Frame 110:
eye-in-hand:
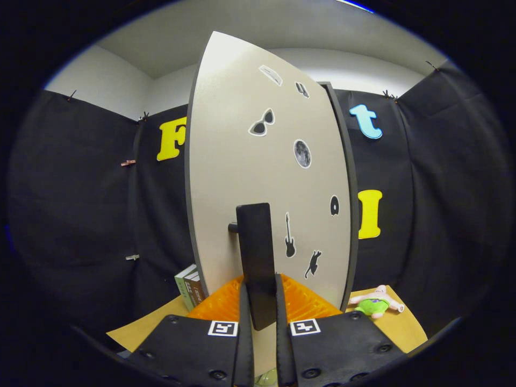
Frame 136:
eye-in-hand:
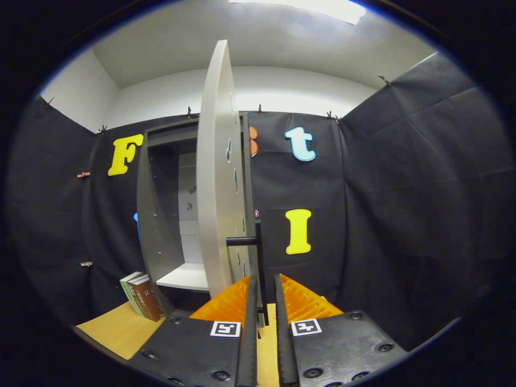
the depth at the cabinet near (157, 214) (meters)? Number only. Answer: 0.597
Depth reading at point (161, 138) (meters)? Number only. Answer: 0.546
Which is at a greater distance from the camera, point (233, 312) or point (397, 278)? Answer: point (397, 278)
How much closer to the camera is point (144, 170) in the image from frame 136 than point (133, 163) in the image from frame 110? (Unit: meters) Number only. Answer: 0.452
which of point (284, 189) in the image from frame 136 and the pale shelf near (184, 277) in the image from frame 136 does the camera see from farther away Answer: point (284, 189) in the image from frame 136
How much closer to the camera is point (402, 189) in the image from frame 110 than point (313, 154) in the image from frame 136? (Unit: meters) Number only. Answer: 0.291
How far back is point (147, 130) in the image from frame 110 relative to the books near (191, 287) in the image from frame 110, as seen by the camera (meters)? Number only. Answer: 0.462
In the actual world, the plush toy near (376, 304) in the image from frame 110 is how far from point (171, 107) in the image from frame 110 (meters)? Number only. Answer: 1.699
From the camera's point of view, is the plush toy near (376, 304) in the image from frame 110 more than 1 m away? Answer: no
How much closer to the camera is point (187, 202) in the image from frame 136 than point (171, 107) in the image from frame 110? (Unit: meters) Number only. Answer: 0.244
